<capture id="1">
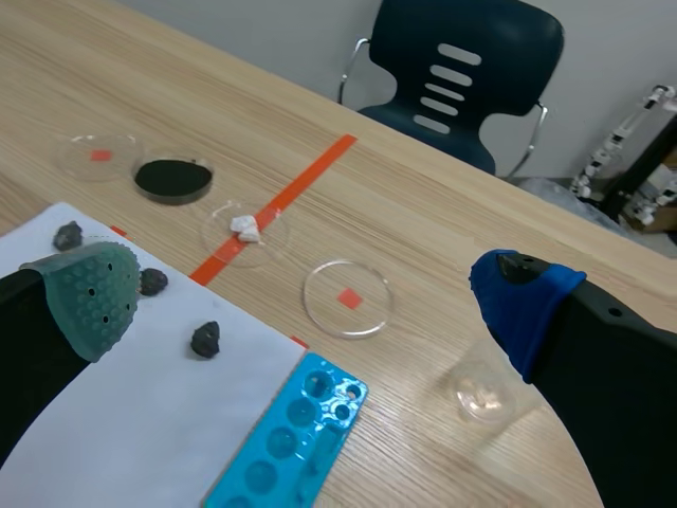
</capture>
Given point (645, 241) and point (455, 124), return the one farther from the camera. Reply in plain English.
point (645, 241)

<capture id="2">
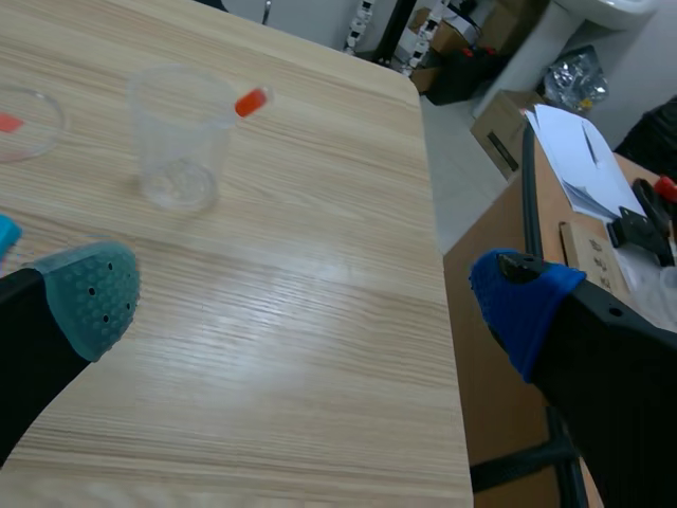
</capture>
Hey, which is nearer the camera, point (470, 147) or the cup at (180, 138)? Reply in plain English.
The cup at (180, 138) is the nearer one.

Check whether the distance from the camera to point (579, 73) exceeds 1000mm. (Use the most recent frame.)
Yes.

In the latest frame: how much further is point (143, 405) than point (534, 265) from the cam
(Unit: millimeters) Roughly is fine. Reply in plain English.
It's 164mm deeper.

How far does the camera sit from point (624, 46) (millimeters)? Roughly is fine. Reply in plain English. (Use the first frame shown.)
That's 1352mm.

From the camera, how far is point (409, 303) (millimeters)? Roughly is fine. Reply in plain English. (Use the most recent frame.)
Roughly 378mm.

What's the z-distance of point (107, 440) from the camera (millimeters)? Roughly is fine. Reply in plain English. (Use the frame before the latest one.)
I'd say 294mm.

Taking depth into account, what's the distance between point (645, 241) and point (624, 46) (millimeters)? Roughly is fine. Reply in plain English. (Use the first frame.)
I'd say 866mm.

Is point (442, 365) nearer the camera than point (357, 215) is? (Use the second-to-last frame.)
Yes.

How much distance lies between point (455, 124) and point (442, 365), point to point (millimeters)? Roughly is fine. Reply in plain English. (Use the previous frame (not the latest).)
I get 960mm.

